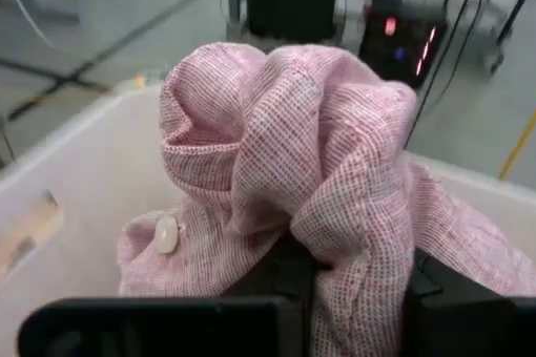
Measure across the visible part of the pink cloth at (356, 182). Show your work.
True size ≈ 6.0 cm
Endpoints: (313, 320), (389, 82)
Size in pixels = √((389 − 313)² + (320 − 82)²) = 250 px
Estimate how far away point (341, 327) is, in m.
0.069
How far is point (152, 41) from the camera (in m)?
2.381
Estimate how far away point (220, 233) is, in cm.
9.4
